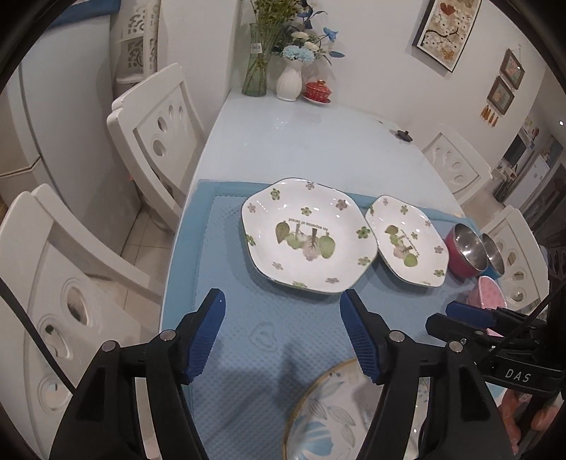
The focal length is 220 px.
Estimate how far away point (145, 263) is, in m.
0.977
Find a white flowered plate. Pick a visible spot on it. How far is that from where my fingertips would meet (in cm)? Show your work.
Where the fingertips would meet: at (280, 294), depth ≈ 13.1 cm
White flowered plate: at (309, 237), depth ≈ 31.0 cm
Ahead = object depth − fingertip depth = 31.0 − 13.1 = 17.9 cm
Right of the fingertips ≈ 4.2 cm
Down from the fingertips ≈ -3.5 cm
Distance = √(ahead² + right² + down²) = √(17.9² + 4.2² + (-3.5)²) = 18.7 cm
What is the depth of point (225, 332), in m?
0.218
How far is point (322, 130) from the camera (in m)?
0.572
